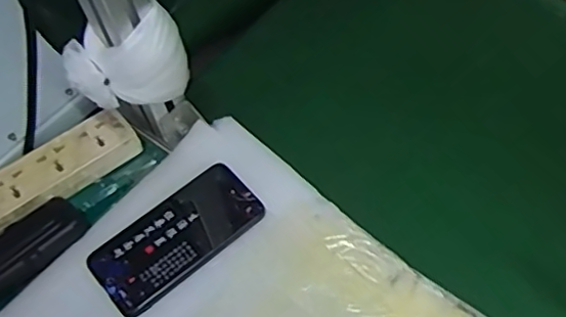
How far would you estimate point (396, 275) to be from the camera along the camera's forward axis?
1.784 feet

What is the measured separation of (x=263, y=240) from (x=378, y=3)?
345mm

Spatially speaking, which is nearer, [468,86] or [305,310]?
[305,310]

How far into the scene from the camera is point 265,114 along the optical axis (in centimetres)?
75.8

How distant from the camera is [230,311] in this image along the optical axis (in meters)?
0.544

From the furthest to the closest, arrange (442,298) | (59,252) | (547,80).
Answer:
(547,80)
(59,252)
(442,298)

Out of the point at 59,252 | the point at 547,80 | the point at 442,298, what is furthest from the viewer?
the point at 547,80

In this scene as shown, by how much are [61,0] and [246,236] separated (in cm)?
49.6

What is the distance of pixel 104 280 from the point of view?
56.0 cm

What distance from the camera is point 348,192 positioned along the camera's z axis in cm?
80.0

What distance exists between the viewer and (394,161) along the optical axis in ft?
2.587

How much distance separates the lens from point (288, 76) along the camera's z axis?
0.750m

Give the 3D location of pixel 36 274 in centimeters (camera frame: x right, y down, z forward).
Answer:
(-22.7, 10.7, 58.4)

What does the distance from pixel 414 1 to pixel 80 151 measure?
0.421 metres

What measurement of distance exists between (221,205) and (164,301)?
0.103m

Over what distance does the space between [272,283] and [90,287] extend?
16.3cm

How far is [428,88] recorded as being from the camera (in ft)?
2.522

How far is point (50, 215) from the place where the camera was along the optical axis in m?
0.600

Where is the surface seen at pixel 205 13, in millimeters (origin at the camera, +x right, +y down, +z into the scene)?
(-100, -188, 809)

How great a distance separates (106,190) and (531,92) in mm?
514

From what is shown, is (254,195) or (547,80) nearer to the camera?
(254,195)

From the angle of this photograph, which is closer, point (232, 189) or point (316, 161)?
point (232, 189)

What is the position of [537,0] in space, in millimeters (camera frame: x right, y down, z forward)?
(310, -193, 728)
